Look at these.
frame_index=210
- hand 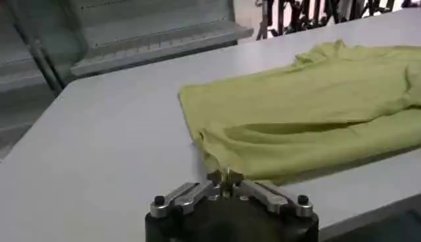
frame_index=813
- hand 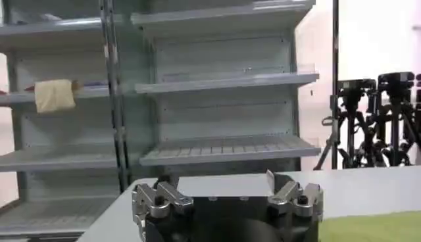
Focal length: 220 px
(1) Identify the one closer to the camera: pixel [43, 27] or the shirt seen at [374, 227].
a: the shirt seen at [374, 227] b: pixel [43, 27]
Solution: a: the shirt seen at [374, 227]
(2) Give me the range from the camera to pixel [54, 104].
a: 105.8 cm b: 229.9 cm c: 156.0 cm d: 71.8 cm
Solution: a: 105.8 cm
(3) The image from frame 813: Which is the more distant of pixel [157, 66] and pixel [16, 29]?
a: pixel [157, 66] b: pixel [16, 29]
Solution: a: pixel [157, 66]
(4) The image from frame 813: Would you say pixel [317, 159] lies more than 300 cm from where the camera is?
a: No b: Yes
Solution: a: No
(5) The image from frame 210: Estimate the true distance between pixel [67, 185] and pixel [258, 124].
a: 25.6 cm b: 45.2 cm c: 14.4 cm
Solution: a: 25.6 cm
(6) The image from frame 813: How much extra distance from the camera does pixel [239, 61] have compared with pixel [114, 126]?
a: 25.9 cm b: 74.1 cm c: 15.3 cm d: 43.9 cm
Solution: d: 43.9 cm
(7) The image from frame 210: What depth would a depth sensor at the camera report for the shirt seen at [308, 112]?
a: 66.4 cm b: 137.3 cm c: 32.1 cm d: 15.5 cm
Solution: c: 32.1 cm
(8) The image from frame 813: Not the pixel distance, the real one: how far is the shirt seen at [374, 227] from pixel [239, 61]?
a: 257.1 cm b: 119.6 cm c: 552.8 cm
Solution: b: 119.6 cm
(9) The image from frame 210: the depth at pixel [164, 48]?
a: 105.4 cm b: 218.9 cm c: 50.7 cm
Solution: a: 105.4 cm
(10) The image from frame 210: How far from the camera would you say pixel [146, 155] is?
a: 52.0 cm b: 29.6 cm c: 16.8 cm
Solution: b: 29.6 cm
